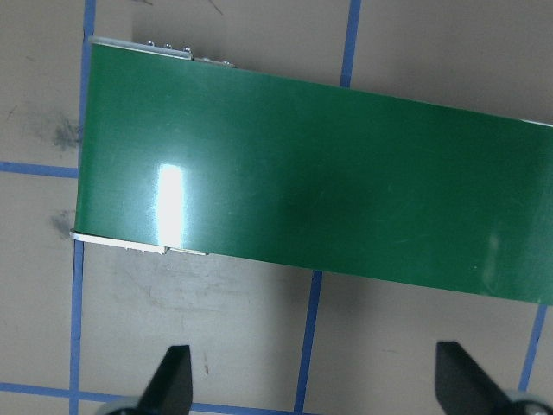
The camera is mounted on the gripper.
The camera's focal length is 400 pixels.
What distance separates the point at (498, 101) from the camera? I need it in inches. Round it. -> 15 inches
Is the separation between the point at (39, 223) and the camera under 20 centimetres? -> no
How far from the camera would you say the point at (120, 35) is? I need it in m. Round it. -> 0.37 metres
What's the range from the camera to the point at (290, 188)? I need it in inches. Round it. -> 13 inches
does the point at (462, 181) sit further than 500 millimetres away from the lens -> no
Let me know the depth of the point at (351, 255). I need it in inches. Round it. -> 13 inches
